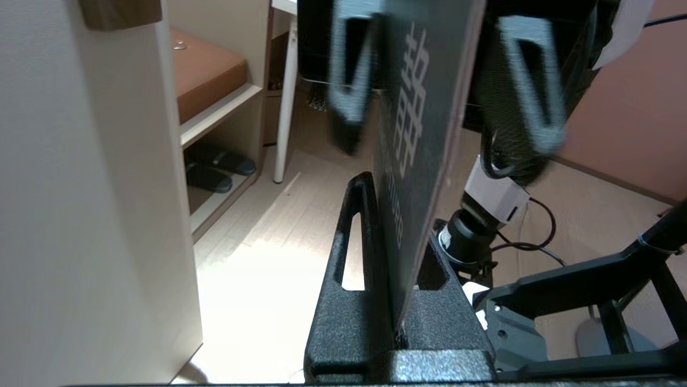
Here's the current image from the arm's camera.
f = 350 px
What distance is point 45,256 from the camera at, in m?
It's roughly 0.393 metres from the lens.
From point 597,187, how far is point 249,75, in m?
~2.179 metres
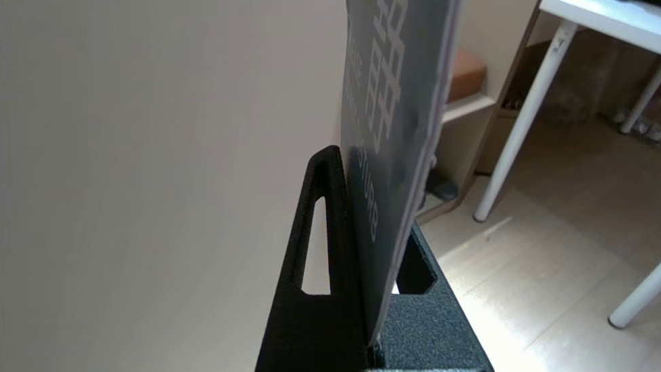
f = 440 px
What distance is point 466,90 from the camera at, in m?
It's roughly 1.205 metres from the lens.
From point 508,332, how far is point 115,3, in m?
~1.188 metres
